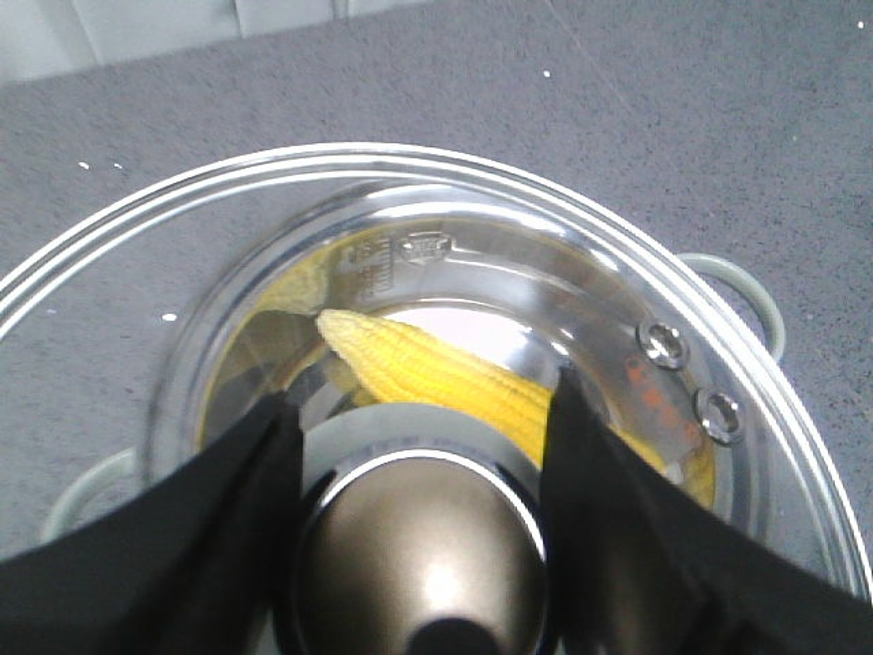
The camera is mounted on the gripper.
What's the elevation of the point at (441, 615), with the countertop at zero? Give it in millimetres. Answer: ~271 mm
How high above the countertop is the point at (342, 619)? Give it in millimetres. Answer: ~268 mm
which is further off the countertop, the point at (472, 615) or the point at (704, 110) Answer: the point at (472, 615)
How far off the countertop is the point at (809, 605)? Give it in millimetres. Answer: ~303 mm
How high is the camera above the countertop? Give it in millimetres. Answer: ~373 mm
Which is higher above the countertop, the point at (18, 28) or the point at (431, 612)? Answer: the point at (431, 612)
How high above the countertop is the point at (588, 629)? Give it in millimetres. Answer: ~271 mm
